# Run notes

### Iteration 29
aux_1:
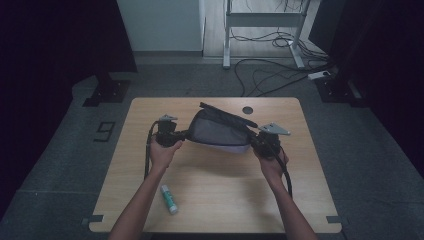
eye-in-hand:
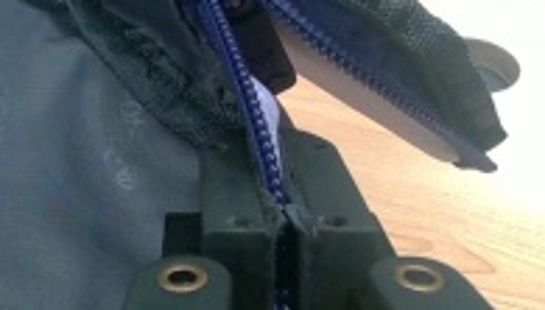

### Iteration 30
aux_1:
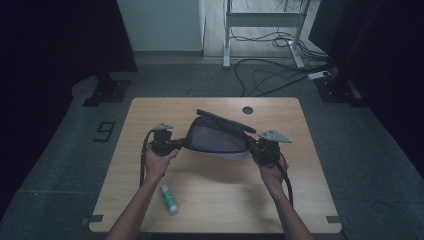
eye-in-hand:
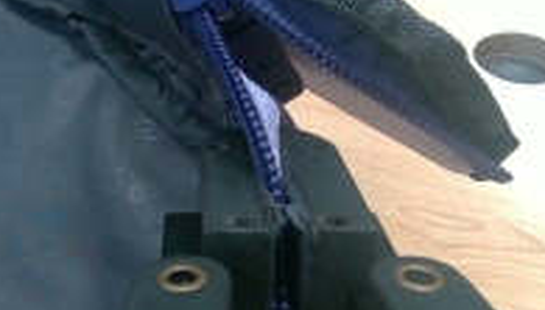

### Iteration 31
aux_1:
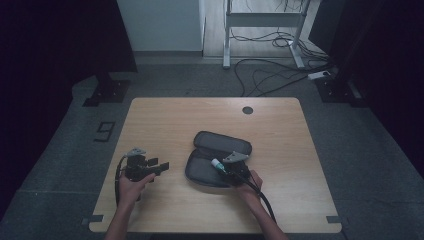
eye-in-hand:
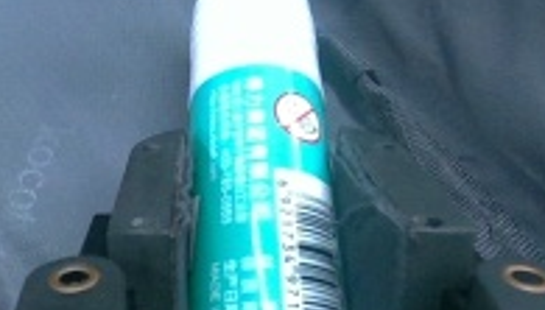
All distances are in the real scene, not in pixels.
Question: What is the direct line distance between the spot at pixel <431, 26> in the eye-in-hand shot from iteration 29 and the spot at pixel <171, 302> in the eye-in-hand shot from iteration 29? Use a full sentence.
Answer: Measured point to point, the spot at pixel <431, 26> in the eye-in-hand shot from iteration 29 and the spot at pixel <171, 302> in the eye-in-hand shot from iteration 29 are 0.069 m apart.

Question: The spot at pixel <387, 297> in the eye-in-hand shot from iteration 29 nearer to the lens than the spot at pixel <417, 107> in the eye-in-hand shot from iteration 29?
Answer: Yes.

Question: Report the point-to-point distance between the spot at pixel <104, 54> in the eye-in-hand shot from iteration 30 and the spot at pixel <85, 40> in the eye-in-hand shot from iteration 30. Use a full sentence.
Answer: The actual distance between the spot at pixel <104, 54> in the eye-in-hand shot from iteration 30 and the spot at pixel <85, 40> in the eye-in-hand shot from iteration 30 is close to 0.013 m.

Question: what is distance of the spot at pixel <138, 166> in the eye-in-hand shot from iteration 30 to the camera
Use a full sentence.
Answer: The distance between the camera and the spot at pixel <138, 166> in the eye-in-hand shot from iteration 30 comes out to 0.171 m.

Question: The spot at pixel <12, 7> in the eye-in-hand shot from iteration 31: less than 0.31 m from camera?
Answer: Yes.

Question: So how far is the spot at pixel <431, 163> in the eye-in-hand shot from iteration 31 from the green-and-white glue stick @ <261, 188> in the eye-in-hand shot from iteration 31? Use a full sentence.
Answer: Taking depth into account, the spot at pixel <431, 163> in the eye-in-hand shot from iteration 31 and the green-and-white glue stick @ <261, 188> in the eye-in-hand shot from iteration 31 are 0.056 m apart.

